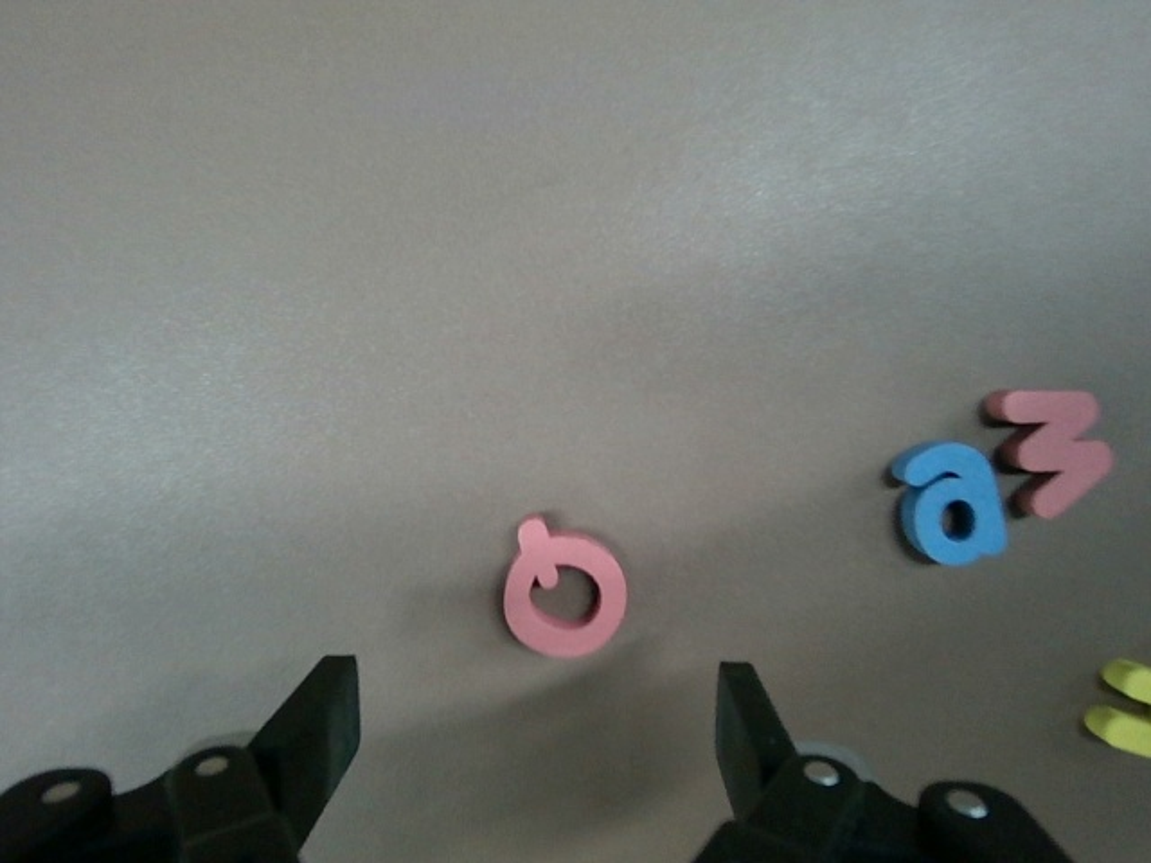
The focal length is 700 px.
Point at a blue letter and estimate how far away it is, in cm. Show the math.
Location: (948, 475)
Opposite edges: (937, 442), (961, 562)
Span in the image = √((961 − 937)² + (562 − 442)²) = 122 px
Real span ≈ 3.3 cm
Distance = focal length × real span / span in the image = 700 × 3.3 / 122 = 18.9 cm
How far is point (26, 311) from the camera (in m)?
0.177
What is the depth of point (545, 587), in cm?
18.3
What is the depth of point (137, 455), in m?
0.181
